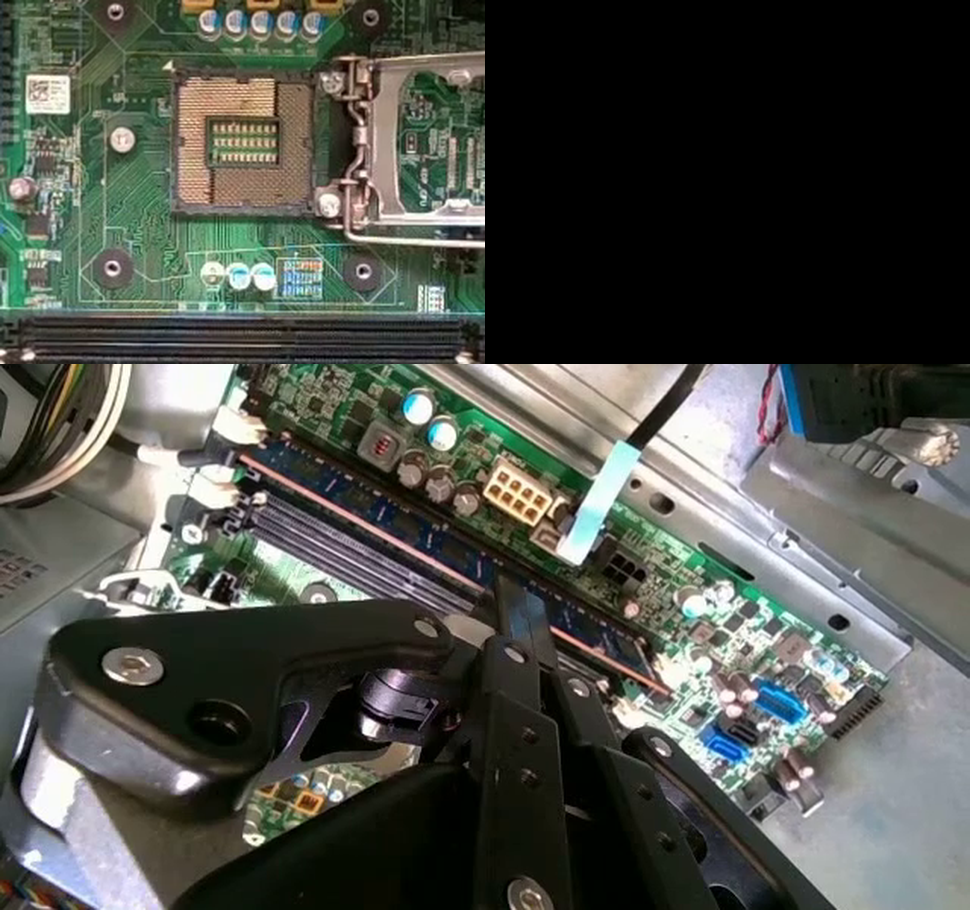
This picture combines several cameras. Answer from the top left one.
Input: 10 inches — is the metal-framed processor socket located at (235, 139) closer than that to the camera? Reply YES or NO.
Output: YES
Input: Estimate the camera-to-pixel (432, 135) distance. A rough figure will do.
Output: 8 inches
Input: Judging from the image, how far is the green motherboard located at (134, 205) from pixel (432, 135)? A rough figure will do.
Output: 4 inches
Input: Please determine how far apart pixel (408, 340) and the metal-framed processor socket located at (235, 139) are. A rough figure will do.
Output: 3 inches
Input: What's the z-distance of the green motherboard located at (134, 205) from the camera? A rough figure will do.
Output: 8 inches
